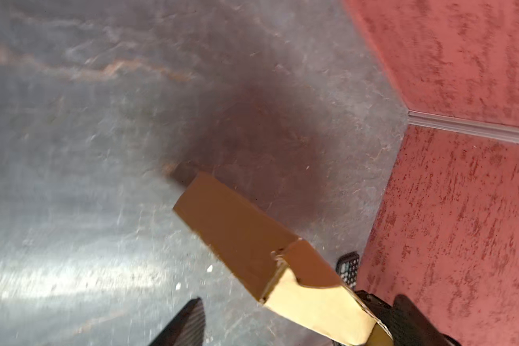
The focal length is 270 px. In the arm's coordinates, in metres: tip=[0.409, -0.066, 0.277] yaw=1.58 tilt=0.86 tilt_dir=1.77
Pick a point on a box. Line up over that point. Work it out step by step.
Box: pixel (241, 240)
Going straight down, the gripper lands at: (93, 154)
Gap right in the picture ≈ 0.059 m
Gap up in the picture ≈ -0.055 m
Picture right, in the arm's axes = (cos(yaw), sin(yaw)) = (cos(1.58), sin(1.58)) = (-0.009, 1.000)
Picture up, in the arm's axes = (-sin(yaw), cos(yaw)) = (-1.000, -0.009)
Move = gap right × picture right + gap up × picture up = 0.059 × (-0.009, 1.000) + (-0.055) × (-1.000, -0.009) = (0.054, 0.059) m
New position = tip + move = (0.409, -0.066) + (0.054, 0.059) = (0.463, -0.007) m
Distance to move = √(0.054² + 0.059²) = 0.080 m
Already lined up (within 0.02 m)? 0.080 ≥ 0.02, so no
